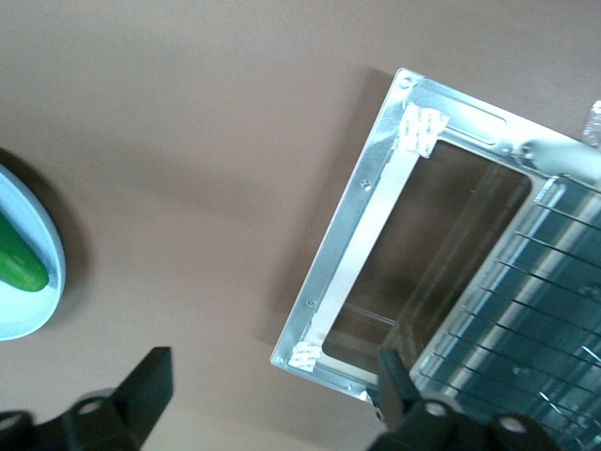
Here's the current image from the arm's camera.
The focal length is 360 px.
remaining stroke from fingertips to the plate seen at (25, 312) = 9 inches
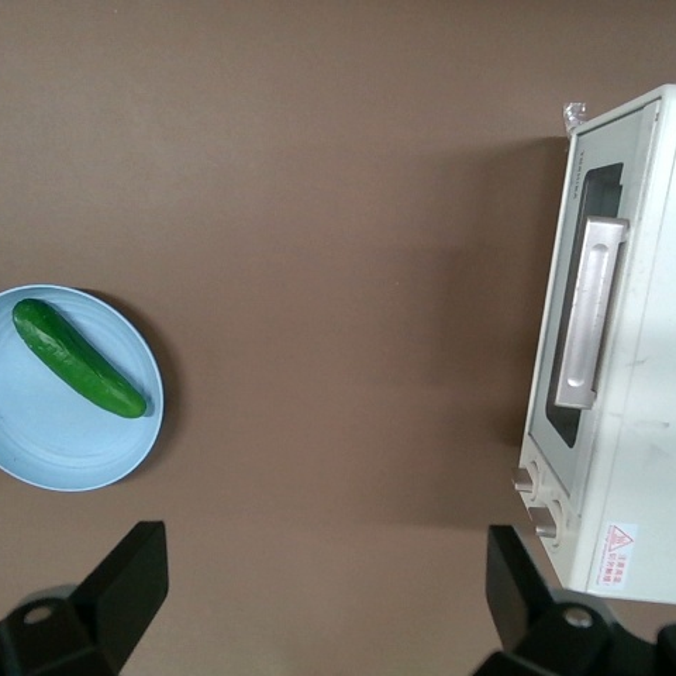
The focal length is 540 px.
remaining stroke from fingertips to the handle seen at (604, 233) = 9 inches
